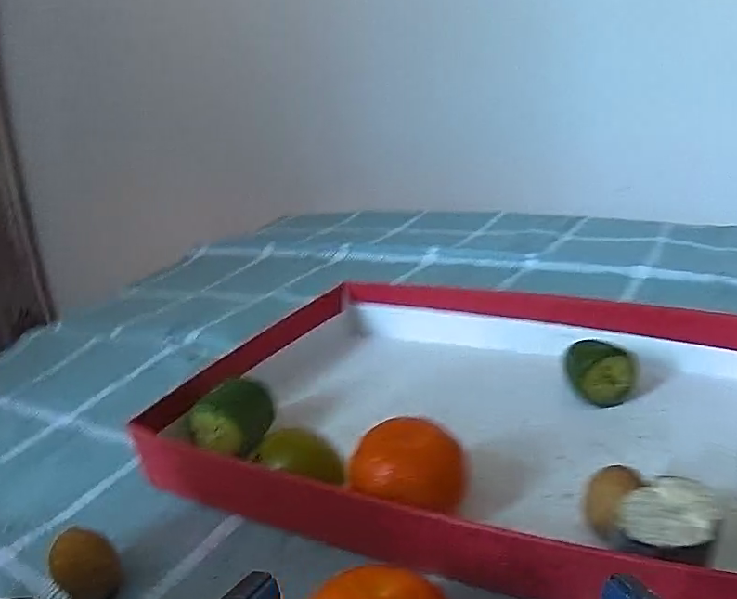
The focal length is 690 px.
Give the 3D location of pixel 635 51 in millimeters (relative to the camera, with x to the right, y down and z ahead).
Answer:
(325, -327, 799)

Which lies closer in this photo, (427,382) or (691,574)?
(691,574)

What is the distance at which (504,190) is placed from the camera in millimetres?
906

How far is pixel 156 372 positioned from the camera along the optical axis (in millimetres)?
434

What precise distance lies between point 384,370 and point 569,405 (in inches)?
4.22

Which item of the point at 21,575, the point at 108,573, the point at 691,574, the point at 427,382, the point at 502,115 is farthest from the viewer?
the point at 502,115

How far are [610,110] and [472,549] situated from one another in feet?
2.492

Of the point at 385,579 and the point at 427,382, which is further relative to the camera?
the point at 427,382

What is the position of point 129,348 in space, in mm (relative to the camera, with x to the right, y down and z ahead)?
(-173, 31, 482)

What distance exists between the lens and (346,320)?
43.0cm

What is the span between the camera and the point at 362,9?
88.3cm

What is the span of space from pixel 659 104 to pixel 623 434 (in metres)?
0.662

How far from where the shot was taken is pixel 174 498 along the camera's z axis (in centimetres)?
29.3

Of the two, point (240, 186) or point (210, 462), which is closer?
point (210, 462)

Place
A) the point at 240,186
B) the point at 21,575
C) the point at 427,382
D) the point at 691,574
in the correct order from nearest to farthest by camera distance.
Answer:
the point at 691,574 < the point at 21,575 < the point at 427,382 < the point at 240,186

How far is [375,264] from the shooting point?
0.597 meters

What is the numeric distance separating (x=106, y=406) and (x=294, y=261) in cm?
27.9

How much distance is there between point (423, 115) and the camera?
907mm

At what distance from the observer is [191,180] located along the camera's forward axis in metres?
1.031

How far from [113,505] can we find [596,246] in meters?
0.441

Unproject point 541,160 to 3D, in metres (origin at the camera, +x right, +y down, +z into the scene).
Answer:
(0.221, -0.187, 0.880)

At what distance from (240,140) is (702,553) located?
914 millimetres

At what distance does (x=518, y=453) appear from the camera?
0.935 feet
